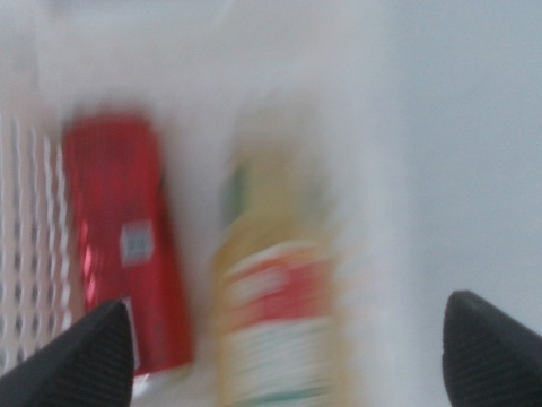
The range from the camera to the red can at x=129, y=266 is 27.6cm.
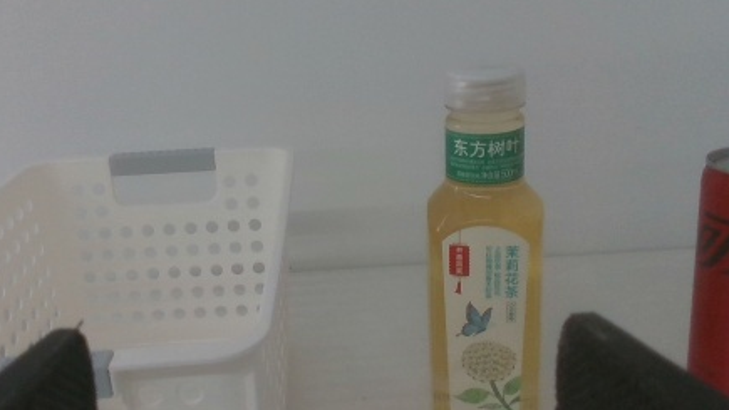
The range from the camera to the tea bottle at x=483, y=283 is 39.7cm.
